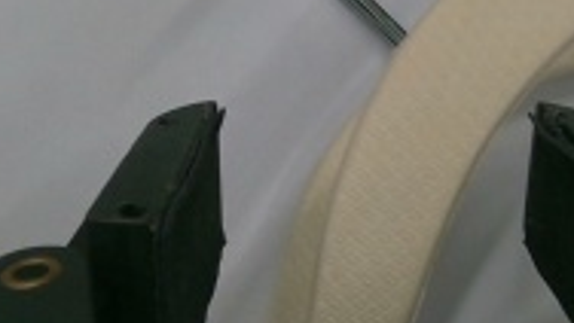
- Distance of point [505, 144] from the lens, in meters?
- 0.147 m
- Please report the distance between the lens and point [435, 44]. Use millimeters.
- 96 mm
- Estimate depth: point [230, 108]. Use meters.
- 0.154 m
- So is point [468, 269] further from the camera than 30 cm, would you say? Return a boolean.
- false
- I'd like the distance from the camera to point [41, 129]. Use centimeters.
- 15.3 cm
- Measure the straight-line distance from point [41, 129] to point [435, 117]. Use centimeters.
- 9.7 cm
